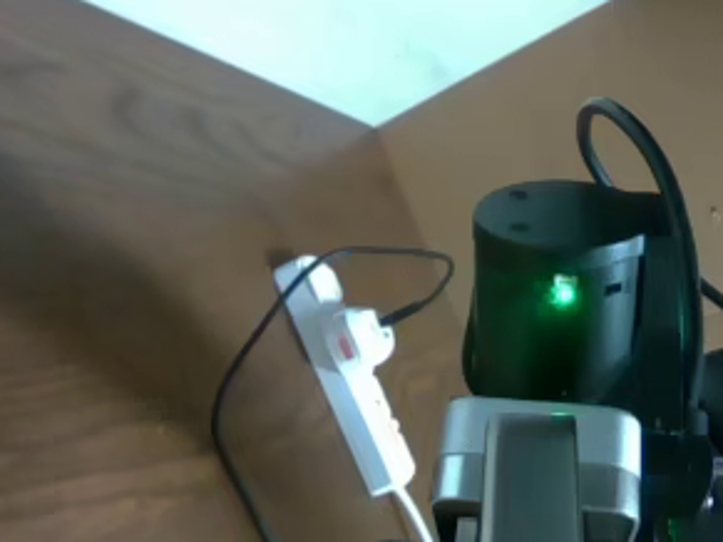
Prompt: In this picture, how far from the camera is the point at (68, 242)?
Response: Roughly 512 mm

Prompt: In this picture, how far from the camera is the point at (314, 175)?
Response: Roughly 898 mm

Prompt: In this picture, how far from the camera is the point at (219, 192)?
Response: Roughly 701 mm

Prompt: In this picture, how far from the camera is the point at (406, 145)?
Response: Roughly 1126 mm

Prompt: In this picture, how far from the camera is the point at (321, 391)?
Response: Roughly 693 mm

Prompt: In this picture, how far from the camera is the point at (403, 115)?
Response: Roughly 1128 mm

